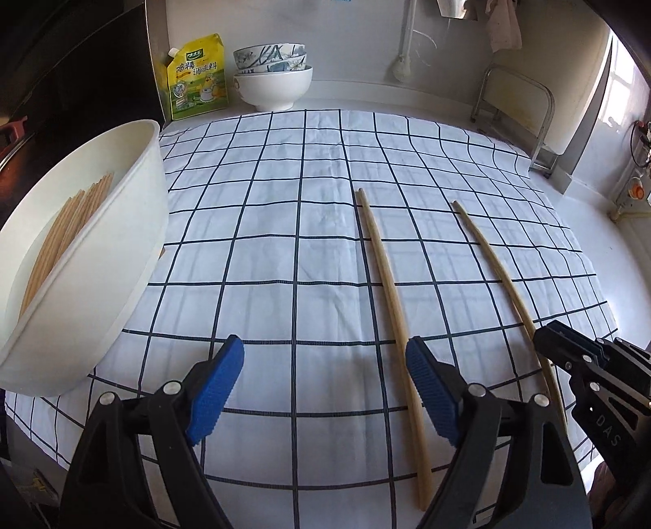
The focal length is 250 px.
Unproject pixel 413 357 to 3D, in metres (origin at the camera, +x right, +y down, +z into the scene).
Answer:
(0.039, 0.037, 0.101)

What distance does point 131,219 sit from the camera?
0.107 meters

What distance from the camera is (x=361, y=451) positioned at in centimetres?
9.9

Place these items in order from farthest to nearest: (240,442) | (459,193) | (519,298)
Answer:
(459,193) → (519,298) → (240,442)

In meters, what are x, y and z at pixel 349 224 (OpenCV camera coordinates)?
(0.018, -0.037, 0.188)

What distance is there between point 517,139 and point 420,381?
54.6 centimetres

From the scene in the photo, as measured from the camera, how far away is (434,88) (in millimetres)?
387

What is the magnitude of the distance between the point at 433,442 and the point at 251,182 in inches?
9.68

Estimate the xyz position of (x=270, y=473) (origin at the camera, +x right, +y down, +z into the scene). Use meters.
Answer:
(-0.026, 0.096, 0.089)

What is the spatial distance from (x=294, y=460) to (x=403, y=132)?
0.364 metres

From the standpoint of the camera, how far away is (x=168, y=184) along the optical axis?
0.223 metres

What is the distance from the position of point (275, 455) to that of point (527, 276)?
231mm

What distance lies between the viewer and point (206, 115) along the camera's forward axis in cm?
37.5

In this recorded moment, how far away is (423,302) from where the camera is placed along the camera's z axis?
0.493 feet

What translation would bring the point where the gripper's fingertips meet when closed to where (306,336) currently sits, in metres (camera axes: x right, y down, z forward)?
(-0.010, 0.000, 0.004)

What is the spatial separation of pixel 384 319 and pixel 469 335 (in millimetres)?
59

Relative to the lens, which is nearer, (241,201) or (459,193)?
(241,201)

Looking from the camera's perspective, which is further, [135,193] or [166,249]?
[166,249]

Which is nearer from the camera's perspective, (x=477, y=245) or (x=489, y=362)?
(x=489, y=362)

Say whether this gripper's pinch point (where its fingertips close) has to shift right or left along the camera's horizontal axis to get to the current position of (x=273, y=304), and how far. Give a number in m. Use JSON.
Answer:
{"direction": "left", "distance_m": 0.030}

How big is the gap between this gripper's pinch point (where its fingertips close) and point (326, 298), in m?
0.027

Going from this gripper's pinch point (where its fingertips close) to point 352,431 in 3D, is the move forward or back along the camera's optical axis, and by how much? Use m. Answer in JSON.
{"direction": "back", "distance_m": 0.026}

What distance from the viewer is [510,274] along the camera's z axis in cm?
16.8

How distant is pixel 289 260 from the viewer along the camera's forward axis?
16.5cm

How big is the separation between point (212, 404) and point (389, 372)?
91mm

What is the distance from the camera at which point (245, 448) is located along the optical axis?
0.096 metres

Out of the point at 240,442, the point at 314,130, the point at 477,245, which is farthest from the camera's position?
the point at 314,130
